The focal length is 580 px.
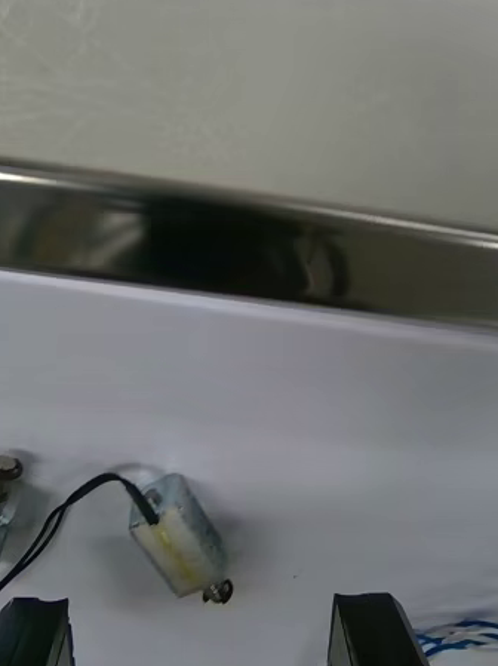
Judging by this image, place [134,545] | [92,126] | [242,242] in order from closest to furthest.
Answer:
[242,242], [92,126], [134,545]

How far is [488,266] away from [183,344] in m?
0.05

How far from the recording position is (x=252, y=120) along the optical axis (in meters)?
0.09

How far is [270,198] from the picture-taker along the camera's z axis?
0.317 ft

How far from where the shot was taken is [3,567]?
0.381 feet

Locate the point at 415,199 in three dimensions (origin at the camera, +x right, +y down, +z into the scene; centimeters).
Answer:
(2.8, -2.2, 9.9)

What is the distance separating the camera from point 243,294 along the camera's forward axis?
0.07 metres

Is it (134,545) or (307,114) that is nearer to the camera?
(307,114)

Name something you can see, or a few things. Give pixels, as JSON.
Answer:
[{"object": "black cable", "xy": [45, 540]}]

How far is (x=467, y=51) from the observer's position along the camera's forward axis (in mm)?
91

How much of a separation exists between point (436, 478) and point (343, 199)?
0.06 metres

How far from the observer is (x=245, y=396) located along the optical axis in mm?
108

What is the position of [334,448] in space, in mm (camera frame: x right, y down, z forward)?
(16, 22, 114)

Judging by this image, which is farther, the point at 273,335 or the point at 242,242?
the point at 273,335

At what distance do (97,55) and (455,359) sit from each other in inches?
3.13

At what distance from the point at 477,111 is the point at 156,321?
0.06 metres

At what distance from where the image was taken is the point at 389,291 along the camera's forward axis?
7.2 cm

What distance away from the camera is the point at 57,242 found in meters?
0.07
